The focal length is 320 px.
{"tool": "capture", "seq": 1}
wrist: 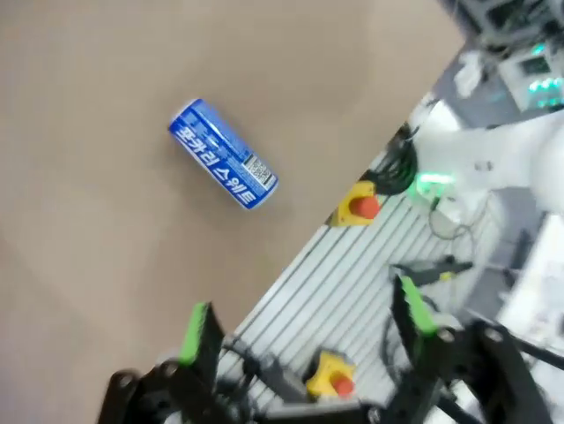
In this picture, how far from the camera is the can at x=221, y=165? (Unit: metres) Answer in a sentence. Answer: The estimated depth of the can at x=221, y=165 from the camera is 0.330 m.
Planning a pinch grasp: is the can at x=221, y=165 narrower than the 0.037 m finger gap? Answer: no
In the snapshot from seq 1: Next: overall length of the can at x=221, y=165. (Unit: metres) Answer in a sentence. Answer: The maximum extent of the can at x=221, y=165 is roughly 0.131 m.
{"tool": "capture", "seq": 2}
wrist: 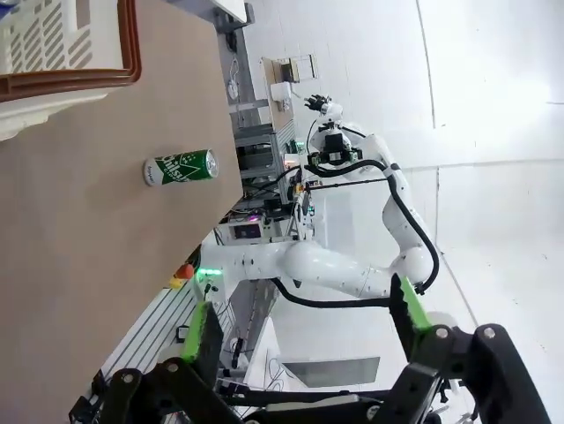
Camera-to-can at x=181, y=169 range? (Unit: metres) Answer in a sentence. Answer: The can at x=181, y=169 sits 0.531 m from the camera.
